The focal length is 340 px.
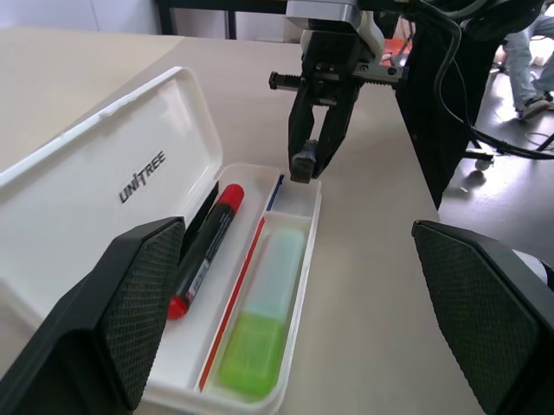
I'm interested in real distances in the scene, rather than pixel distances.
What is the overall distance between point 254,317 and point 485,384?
0.139 m

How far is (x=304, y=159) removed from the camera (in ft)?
0.812

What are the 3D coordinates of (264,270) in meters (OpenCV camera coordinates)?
(-0.007, 0.040, 0.223)

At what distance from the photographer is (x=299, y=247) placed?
0.239 meters

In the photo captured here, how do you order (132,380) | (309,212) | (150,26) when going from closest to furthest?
(132,380) < (309,212) < (150,26)

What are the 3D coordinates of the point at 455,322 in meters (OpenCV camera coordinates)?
(0.042, 0.026, 0.079)

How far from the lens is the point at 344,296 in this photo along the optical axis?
20.7cm

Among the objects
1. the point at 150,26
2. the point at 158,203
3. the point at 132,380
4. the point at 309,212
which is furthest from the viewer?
the point at 150,26

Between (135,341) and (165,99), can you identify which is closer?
(135,341)

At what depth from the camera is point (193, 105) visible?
23.6 cm

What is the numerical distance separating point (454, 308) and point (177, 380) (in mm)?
136

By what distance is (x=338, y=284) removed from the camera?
0.214 meters

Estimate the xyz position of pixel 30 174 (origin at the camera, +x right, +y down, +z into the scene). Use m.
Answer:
(-0.099, -0.014, 0.137)

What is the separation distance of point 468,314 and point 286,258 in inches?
6.36

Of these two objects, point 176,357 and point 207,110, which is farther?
point 207,110

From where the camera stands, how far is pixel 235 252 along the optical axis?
0.235m

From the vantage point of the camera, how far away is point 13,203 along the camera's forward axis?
131 millimetres

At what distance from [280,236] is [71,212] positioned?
0.136 m

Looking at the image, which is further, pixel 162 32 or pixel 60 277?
pixel 162 32

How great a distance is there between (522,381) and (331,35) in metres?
0.236

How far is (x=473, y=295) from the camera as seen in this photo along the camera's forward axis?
2.81 inches

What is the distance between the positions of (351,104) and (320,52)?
43mm

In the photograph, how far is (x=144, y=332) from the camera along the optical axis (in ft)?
0.238
